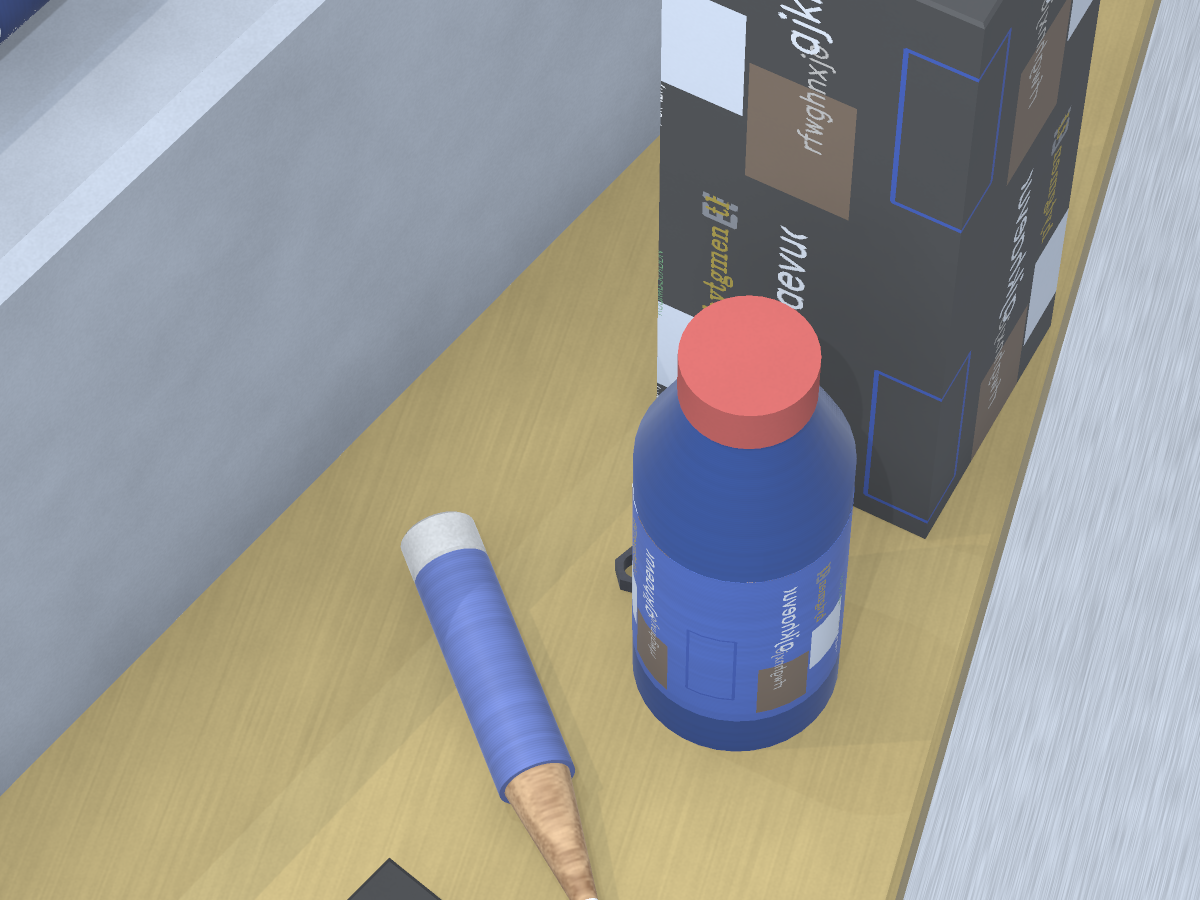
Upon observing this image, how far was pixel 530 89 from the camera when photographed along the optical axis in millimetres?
1028

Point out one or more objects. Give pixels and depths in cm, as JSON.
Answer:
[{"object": "marker", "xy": [500, 690], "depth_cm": 100.4}]

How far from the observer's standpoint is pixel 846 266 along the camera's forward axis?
96.8 centimetres

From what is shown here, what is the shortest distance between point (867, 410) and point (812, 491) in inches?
3.16

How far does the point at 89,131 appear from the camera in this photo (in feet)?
3.63

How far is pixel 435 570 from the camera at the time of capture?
1.02 meters

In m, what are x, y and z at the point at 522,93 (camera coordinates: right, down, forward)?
(-0.018, -0.083, 1.026)

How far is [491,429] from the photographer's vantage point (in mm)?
1063

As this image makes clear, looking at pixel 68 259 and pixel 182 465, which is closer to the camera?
pixel 68 259

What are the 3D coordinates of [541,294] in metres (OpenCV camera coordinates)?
(-0.014, -0.038, 1.083)

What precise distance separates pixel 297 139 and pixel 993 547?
8.24 inches

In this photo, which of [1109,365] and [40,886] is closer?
[40,886]

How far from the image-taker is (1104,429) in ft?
6.34

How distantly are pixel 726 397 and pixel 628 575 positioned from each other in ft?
0.43

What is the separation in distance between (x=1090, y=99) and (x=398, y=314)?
0.20m

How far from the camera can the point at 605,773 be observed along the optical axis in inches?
39.90

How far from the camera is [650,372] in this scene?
1071mm

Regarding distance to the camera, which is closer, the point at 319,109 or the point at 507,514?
the point at 319,109
